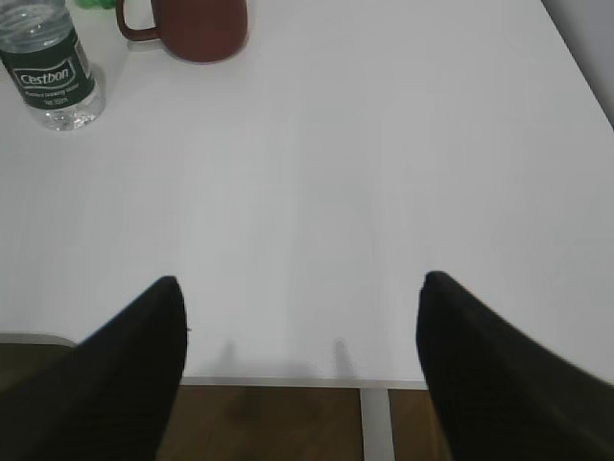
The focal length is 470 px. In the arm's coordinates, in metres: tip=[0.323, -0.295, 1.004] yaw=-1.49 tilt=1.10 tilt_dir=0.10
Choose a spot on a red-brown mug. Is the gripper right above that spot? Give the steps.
Red-brown mug: at (201, 31)
Going straight down, the gripper lands at: (314, 457)
Gap right in the image ≈ -0.085 m
Gap up in the image ≈ 0.324 m
Image right, in the arm's axes = (cos(yaw), sin(yaw)) = (cos(-1.49), sin(-1.49)) = (0.081, -0.997)
Image up, in the arm's axes = (-sin(yaw), cos(yaw)) = (0.997, 0.081)
Move = gap right × image right + gap up × image up = -0.085 × (0.081, -0.997) + 0.324 × (0.997, 0.081) = (0.316, 0.111) m
New position = tip + move = (0.323, -0.295) + (0.316, 0.111) = (0.639, -0.184) m
Length of the move = √(0.316² + 0.111²) = 0.335 m
Lined up (within 0.02 m)? 0.335 ≥ 0.02, so no
